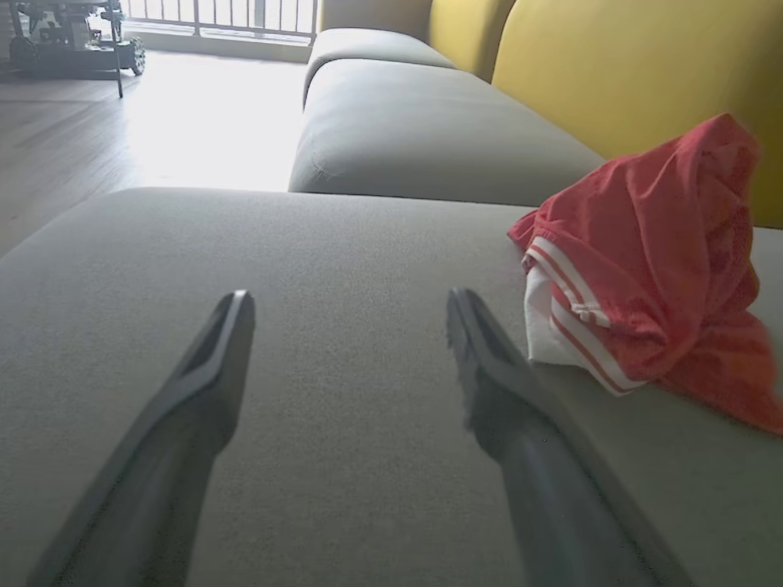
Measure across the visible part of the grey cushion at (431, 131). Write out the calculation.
Actual span ≈ 53.5 cm
Opposite edges: (305, 124), (577, 140)
Span in the image = √((577 - 305)² + (140 - 124)²) = 272 px
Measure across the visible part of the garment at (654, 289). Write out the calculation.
Actual span ≈ 15.0 cm
Opposite edges: (526, 306), (755, 276)
Span in the image = √((755 - 526)² + (306 - 276)²) = 231 px
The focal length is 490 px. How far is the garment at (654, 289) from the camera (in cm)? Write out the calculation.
Depth = focal length × actual span / span in the image = 490 × 15.0 / 231 = 31.8 cm
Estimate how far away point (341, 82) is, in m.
1.233
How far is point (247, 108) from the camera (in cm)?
241.7
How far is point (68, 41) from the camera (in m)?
2.685
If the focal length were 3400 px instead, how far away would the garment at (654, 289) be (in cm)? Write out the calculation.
Depth = focal length × actual span / span in the image = 3400 × 15.0 / 231 = 220.8 cm
